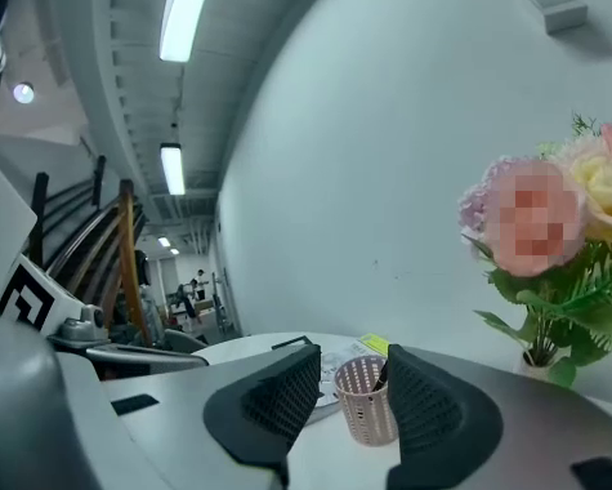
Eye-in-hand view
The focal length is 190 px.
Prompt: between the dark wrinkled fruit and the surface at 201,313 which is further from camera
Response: I don't see a dark wrinkled fruit.

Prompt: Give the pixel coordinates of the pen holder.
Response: 366,399

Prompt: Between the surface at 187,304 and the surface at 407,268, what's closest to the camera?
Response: The surface at 407,268.

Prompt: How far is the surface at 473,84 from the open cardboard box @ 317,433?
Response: I can't tell, because I don't see any open cardboard box.

